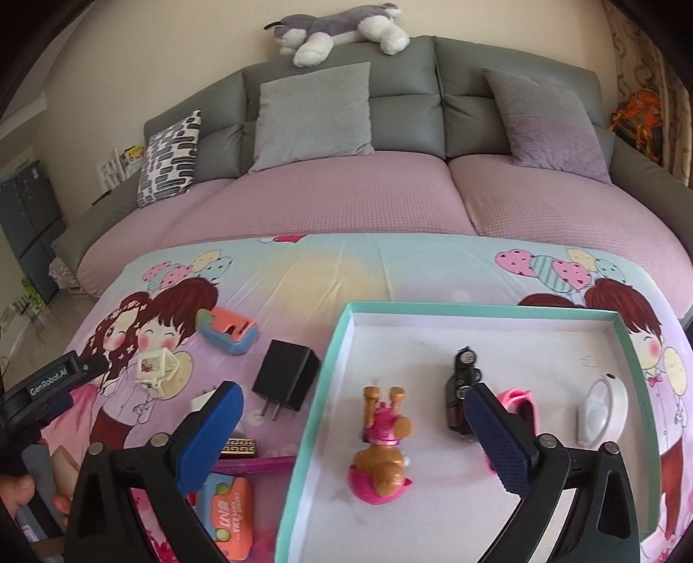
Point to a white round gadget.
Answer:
[601,406]

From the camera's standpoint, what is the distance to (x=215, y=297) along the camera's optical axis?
320 mm

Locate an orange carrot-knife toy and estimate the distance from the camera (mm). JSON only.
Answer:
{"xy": [227, 516], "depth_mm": 128}

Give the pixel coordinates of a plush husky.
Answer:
(338, 29)

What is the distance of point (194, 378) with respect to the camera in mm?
241

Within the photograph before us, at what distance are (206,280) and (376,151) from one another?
0.68m

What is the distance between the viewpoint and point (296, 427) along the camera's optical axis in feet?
0.65

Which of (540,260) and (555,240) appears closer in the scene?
(540,260)

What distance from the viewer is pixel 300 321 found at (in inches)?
10.80

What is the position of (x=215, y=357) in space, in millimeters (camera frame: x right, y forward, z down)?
(-146, 256, 55)

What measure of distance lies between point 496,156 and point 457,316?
2.386ft

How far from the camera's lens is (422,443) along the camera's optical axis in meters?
0.17

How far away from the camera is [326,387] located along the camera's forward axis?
0.20 meters

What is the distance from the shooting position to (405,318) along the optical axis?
24.0cm

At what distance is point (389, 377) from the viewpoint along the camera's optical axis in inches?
8.40

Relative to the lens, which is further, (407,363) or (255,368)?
(255,368)

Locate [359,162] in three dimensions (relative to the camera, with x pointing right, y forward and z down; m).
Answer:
(0.022, 0.649, -0.390)

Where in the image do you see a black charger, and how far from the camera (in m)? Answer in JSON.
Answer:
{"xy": [286, 375], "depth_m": 0.205}

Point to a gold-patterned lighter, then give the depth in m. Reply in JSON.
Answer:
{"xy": [238, 448], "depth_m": 0.169}

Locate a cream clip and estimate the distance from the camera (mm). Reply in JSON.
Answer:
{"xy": [158, 367], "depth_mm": 226}

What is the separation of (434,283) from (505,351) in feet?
0.36

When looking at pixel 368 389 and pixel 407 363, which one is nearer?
pixel 368 389

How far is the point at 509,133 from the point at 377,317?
0.76 meters
